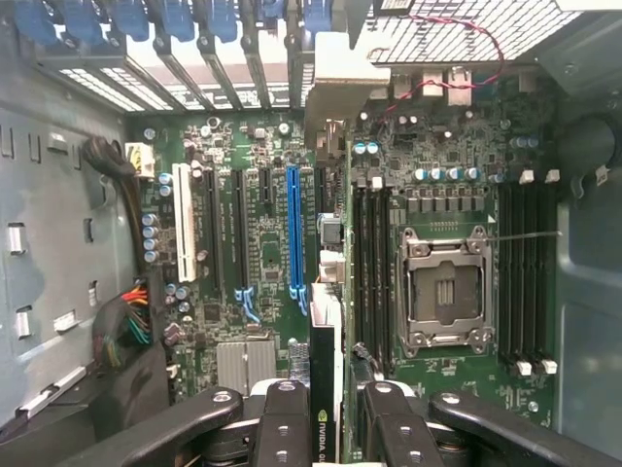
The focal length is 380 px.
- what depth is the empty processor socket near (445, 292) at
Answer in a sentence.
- In camera coordinates, the empty processor socket near (445, 292) has a depth of 30.0 cm.
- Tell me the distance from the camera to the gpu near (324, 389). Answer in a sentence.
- Looking through the camera, the gpu near (324, 389) is about 12.0 cm away.
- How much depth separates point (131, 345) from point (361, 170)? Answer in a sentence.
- Along the optical axis, point (361, 170) is offset behind point (131, 345) by 3.9 cm.
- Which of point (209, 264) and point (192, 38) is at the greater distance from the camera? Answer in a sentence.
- Checking point (209, 264) against point (192, 38), the farther from the camera turns out to be point (209, 264).
